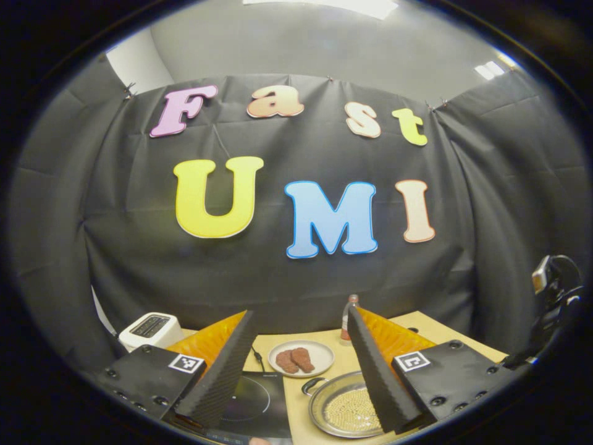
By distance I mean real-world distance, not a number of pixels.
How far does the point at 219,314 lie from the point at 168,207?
0.506 meters

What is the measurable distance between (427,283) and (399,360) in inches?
34.08

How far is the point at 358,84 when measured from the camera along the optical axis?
96.2cm

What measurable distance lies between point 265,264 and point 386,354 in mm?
625

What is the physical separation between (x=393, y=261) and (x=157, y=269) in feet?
3.075

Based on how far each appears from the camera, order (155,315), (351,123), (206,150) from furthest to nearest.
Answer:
(351,123) > (206,150) > (155,315)

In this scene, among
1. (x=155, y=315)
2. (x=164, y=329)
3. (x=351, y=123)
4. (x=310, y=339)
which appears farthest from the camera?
(x=351, y=123)

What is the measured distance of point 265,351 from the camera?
0.535 meters

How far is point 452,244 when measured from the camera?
719 mm

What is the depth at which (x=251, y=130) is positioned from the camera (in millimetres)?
759

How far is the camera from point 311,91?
2.875ft

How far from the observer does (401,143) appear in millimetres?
843

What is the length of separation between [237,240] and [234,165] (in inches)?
12.71

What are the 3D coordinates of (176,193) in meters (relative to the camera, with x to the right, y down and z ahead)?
(-0.458, -0.126, 0.646)

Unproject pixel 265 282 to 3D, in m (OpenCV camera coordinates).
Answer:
(-0.111, 0.243, 0.665)

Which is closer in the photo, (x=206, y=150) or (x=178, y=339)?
(x=178, y=339)

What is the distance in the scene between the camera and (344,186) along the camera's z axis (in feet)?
2.436

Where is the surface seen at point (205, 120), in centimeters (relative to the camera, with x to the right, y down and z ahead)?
(-43.2, -55.2, 74.6)

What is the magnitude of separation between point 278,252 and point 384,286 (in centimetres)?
44.5

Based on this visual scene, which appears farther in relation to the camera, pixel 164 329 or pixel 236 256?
pixel 236 256

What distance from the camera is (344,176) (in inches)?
29.65

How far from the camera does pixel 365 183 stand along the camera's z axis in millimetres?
754
